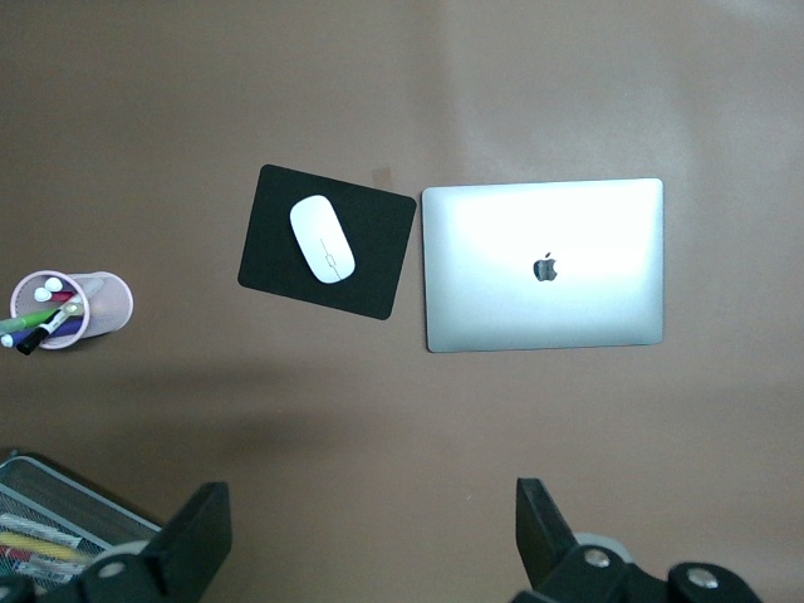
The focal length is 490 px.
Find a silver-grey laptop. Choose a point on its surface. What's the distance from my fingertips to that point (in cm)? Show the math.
Where the fingertips would meet: pixel (375, 490), depth ≈ 16.4 cm
Silver-grey laptop: pixel (550, 264), depth ≈ 61.8 cm
Ahead = object depth - fingertip depth = 61.8 - 16.4 = 45.4 cm
Right of the fingertips ≈ 19.4 cm
Down from the fingertips ≈ -11.6 cm
Distance = √(ahead² + right² + down²) = √(45.4² + 19.4² + (-11.6)²) = 50.7 cm
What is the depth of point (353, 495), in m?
0.658
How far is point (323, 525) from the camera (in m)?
0.663
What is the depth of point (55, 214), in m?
0.639
